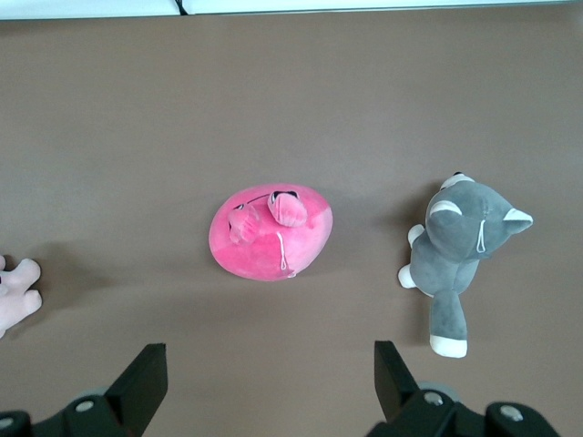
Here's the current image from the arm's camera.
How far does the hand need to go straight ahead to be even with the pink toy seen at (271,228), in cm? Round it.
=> roughly 30 centimeters
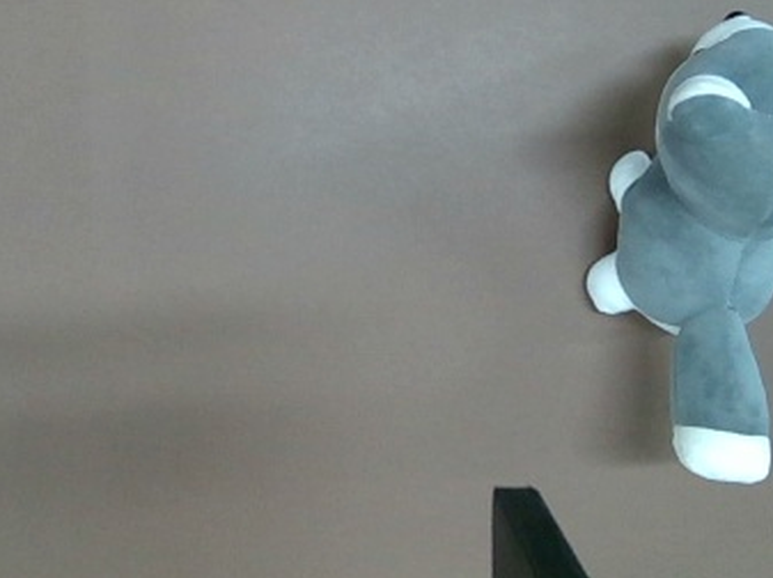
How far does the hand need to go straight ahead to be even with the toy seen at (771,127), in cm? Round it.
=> roughly 31 centimeters
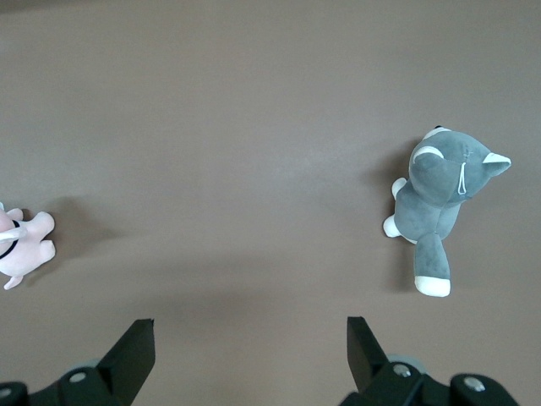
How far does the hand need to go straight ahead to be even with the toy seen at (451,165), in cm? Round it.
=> roughly 32 centimeters
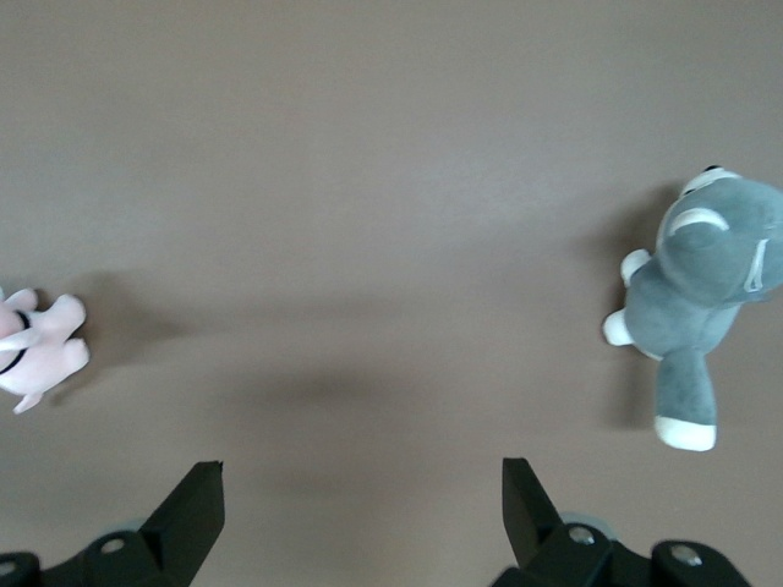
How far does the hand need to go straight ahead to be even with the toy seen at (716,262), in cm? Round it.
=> roughly 25 centimeters
